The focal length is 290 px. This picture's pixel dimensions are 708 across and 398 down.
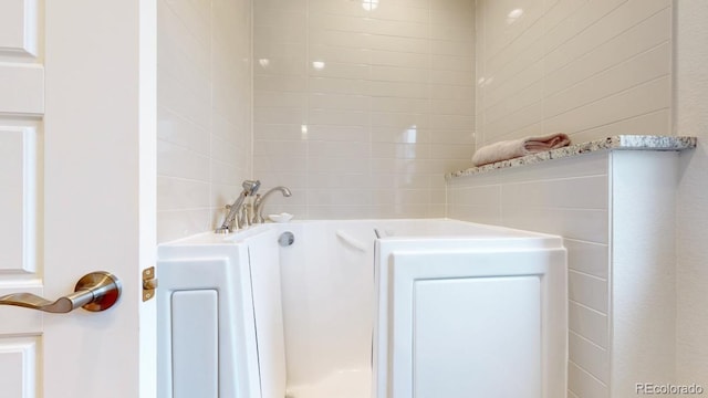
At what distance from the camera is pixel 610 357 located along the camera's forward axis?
0.81 meters

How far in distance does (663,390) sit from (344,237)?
1332 mm

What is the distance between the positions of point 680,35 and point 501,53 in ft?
3.20

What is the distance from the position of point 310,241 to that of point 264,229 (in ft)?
1.09

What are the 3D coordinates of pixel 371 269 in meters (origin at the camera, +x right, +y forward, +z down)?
(0.10, 1.69, 0.41)

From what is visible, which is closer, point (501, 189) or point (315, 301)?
point (501, 189)

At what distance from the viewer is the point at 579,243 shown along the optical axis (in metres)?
0.90

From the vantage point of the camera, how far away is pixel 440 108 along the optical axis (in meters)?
1.97

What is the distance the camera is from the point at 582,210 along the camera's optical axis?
0.88 metres

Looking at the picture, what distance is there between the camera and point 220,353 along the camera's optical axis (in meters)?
0.75

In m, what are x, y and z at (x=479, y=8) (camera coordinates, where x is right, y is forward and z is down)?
(0.84, 1.95, -1.27)

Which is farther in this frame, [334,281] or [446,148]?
[446,148]

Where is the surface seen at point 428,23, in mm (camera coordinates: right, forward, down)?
(495, 1934, -1162)

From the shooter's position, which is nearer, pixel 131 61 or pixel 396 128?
pixel 131 61

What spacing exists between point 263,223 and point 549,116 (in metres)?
1.54

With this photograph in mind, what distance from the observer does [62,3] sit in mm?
439

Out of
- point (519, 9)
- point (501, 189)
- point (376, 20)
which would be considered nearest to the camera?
point (501, 189)

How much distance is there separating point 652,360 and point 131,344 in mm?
1268

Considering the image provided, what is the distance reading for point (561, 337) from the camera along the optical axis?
0.92m

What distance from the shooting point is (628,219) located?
2.66 ft

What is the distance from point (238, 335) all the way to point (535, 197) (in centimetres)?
109

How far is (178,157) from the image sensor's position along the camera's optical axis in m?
0.86

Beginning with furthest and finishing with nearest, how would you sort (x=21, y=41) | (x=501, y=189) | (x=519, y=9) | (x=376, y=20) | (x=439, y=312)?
1. (x=376, y=20)
2. (x=519, y=9)
3. (x=501, y=189)
4. (x=439, y=312)
5. (x=21, y=41)
